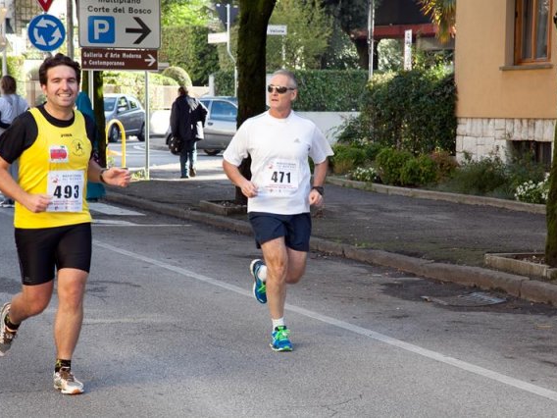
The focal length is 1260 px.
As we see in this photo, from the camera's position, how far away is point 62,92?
6.92m

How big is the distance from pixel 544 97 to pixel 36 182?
48.2 feet

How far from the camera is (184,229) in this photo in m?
16.5

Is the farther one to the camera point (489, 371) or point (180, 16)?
point (180, 16)

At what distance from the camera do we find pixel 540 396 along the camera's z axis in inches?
277

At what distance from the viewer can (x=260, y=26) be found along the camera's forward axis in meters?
17.5

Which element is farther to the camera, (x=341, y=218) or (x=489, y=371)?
(x=341, y=218)

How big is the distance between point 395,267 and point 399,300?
6.89 feet

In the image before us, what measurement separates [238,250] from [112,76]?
38.0m

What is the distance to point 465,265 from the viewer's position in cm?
1198

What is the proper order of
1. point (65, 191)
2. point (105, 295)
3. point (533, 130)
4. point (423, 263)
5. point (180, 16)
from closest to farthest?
point (65, 191), point (105, 295), point (423, 263), point (533, 130), point (180, 16)

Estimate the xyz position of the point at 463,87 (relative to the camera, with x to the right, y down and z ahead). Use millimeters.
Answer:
(3388, -2220, 23062)

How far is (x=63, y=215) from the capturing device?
6.95 metres

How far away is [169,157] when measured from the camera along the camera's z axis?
33.4 m

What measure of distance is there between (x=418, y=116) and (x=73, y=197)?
1743cm

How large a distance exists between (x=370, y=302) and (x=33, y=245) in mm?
4177

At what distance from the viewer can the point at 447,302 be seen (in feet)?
34.8

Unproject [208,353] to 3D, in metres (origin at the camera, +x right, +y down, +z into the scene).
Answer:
(-0.45, 0.93, 8.07)

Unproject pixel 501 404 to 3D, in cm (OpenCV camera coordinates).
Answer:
(121, 106, 682)

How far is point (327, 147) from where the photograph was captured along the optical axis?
872cm

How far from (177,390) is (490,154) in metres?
15.4

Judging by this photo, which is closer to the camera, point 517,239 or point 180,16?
point 517,239

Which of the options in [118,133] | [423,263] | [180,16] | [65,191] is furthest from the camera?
[180,16]
